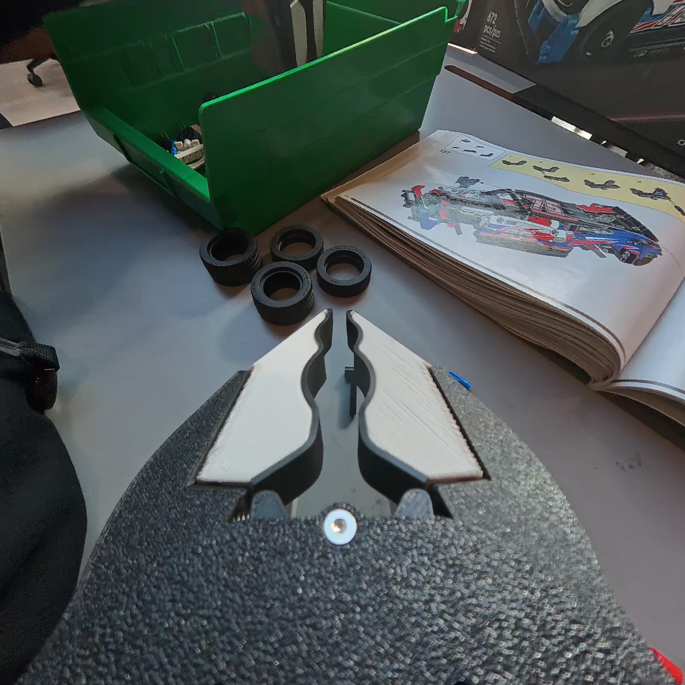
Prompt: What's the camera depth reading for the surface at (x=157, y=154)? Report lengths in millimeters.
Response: 224 millimeters

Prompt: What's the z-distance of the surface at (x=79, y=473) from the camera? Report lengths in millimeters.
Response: 160 millimeters

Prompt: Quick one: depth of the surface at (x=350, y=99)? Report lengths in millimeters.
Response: 229 millimeters

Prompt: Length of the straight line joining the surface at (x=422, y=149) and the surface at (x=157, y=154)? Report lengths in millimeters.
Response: 259 millimeters

